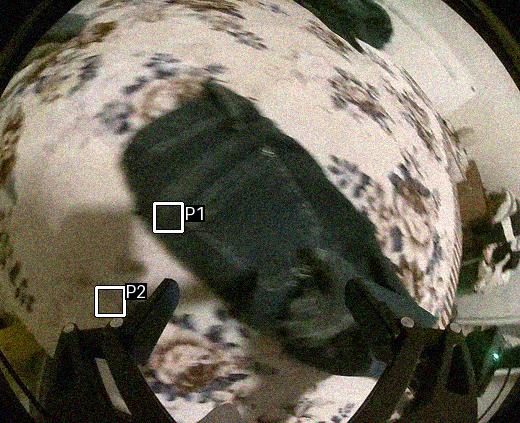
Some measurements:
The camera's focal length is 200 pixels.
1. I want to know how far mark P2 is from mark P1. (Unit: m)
About 0.111 m
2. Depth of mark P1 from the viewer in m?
About 0.164 m
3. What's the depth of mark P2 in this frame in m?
About 0.145 m
